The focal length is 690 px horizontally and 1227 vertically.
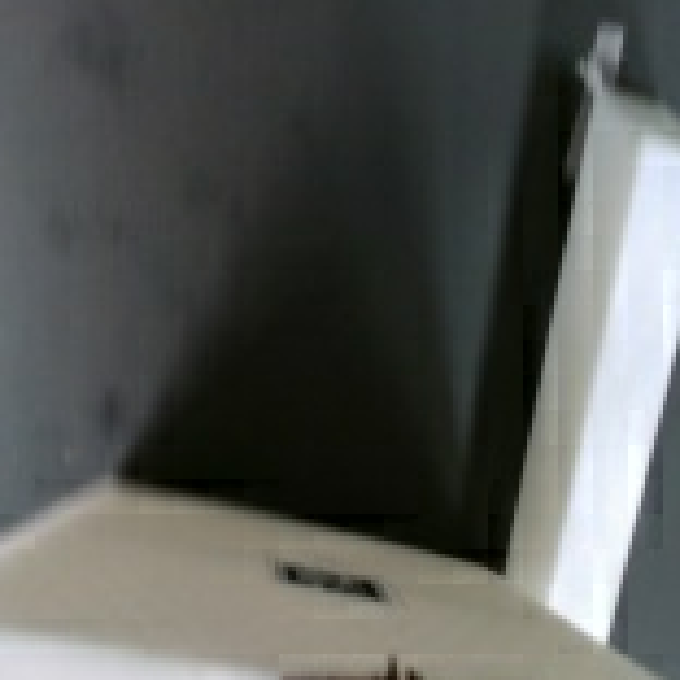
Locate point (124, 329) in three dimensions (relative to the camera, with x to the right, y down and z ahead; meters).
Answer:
(-0.062, -0.002, 0.201)

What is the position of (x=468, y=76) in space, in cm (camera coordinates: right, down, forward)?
(3.5, -4.1, 19.0)

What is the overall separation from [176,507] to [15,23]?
105 mm

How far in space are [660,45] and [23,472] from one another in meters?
0.20

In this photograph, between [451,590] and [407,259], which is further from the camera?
[407,259]

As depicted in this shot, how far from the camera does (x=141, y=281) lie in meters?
0.20

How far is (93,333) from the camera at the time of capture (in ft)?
0.66

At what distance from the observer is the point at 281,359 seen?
8.11 inches

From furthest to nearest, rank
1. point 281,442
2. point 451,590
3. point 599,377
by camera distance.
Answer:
1. point 281,442
2. point 599,377
3. point 451,590

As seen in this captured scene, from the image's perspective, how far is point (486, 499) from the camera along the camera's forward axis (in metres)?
0.22

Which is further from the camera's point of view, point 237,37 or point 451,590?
point 237,37

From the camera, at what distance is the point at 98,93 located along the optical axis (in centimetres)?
18.6

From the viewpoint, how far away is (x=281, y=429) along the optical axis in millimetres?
211

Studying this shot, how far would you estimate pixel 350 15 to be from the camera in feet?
0.61

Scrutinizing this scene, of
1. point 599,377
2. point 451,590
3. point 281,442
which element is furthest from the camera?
point 281,442

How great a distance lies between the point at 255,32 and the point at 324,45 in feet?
0.06

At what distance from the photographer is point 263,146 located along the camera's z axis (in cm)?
19.1

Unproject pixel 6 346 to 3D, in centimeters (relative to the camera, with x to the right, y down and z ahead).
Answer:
(-9.6, 0.1, 20.1)

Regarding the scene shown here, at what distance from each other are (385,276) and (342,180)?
2.1 centimetres

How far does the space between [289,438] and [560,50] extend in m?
0.10

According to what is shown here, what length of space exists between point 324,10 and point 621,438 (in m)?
0.10

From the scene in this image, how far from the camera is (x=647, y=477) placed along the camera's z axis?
222mm

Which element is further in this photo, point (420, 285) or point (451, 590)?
point (420, 285)
